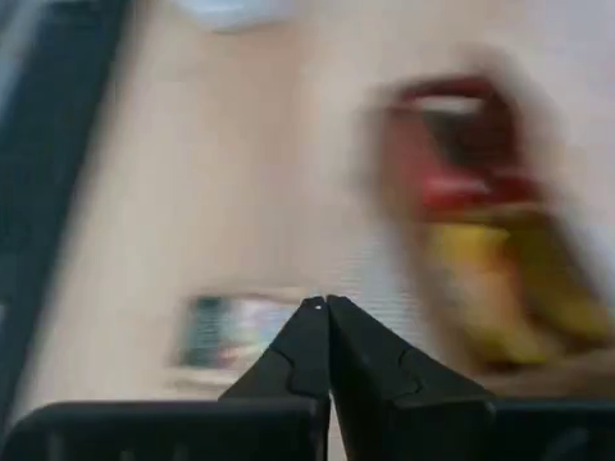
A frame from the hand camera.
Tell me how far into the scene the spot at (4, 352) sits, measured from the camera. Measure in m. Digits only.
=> 0.225
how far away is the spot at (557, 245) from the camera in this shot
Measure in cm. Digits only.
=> 20.1
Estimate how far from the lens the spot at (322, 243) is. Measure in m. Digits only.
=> 0.261
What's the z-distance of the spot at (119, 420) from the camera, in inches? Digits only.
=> 1.3
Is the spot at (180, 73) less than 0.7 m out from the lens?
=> yep
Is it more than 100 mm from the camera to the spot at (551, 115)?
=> yep
